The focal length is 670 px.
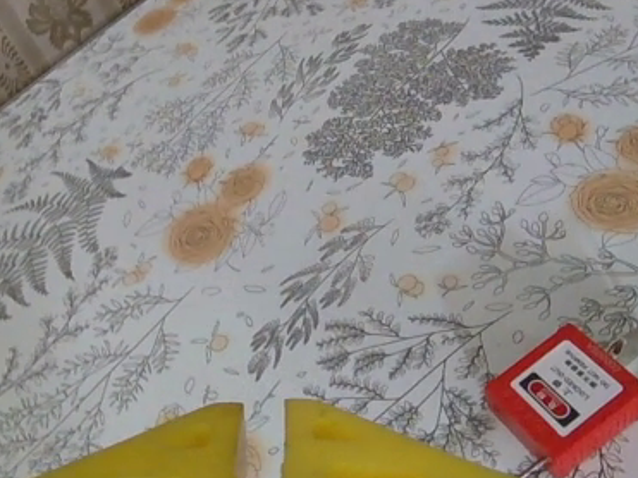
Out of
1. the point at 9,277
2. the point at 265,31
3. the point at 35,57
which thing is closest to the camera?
the point at 9,277

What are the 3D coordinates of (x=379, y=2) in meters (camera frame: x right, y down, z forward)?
(0.045, -0.178, 0.498)

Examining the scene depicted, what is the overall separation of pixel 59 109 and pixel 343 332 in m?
0.33

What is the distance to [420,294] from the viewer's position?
1.096ft

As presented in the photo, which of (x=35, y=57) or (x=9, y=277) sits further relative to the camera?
(x=35, y=57)

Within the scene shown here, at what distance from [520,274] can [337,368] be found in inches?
3.81

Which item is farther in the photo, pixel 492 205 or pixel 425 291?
pixel 492 205

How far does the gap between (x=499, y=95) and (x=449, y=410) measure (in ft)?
0.65

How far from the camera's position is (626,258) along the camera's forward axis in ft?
1.05

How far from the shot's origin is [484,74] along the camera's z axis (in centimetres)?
42.1

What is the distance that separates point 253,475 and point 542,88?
36.0cm

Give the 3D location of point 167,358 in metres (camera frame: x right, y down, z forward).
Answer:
(-0.079, 0.062, 0.345)

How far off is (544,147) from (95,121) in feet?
1.05

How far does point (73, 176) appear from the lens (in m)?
0.46

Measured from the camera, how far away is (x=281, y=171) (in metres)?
0.41

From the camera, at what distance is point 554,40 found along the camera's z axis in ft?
1.40

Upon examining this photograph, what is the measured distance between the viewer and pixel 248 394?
0.32 meters

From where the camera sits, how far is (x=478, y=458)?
0.28 meters

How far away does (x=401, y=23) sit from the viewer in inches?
18.73

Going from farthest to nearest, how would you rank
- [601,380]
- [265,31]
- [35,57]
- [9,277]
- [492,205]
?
[35,57] > [265,31] > [9,277] > [492,205] > [601,380]

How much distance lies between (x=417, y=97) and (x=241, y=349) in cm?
19.5

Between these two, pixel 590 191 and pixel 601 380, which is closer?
pixel 601 380

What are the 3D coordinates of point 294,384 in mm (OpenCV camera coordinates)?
(-12, 68, 320)
